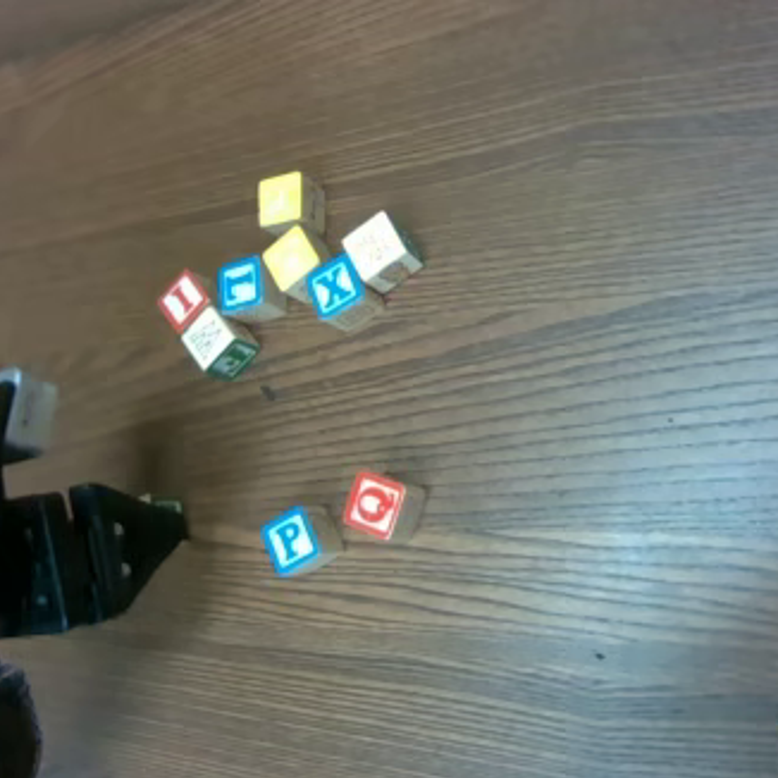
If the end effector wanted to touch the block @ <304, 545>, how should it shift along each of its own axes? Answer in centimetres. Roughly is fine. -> left: 6 centimetres, then down: 16 centimetres, then forward: 29 centimetres
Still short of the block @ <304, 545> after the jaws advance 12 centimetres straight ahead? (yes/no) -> yes
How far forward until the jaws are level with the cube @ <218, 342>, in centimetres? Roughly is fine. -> 37 centimetres
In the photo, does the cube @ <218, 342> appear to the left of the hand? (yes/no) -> yes
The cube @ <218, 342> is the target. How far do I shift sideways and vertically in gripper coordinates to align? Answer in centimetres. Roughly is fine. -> left: 12 centimetres, then down: 8 centimetres
